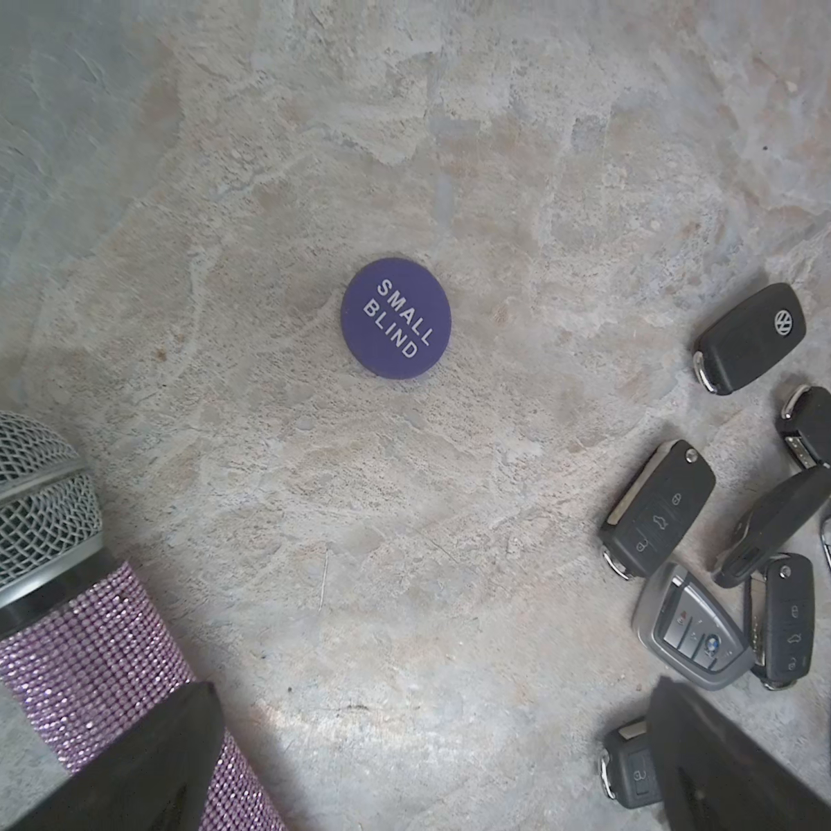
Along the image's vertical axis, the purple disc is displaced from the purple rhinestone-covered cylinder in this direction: up.
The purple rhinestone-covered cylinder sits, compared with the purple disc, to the left in the photo.
